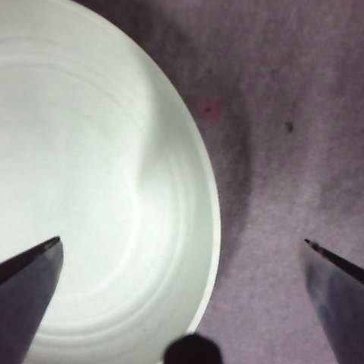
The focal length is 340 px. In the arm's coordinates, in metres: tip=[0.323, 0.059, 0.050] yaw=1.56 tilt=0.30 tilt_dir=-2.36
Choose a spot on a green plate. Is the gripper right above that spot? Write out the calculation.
Green plate: pixel (53, 150)
Going straight down, the gripper lands at: (202, 222)
Error right in the image ≈ -0.078 m
Error up in the image ≈ 0.033 m
Image right, in the arm's axes = (cos(yaw), sin(yaw)) = (cos(1.56), sin(1.56)) = (0.011, 1.000)
Image up, in the arm's axes = (-sin(yaw), cos(yaw)) = (-1.000, 0.011)
Move = error right * image right + error up * image up = -0.078 * (0.011, 1.000) + 0.033 * (-1.000, 0.011) = (-0.034, -0.078) m
Goal = tip + move = (0.323, 0.059) + (-0.034, -0.078) = (0.289, -0.019) m
Length of the move = sqrt((-0.034)^2 + (-0.078)^2) = 0.085 m
Lined up (within 0.02 m)? 0.085 >= 0.02, so no
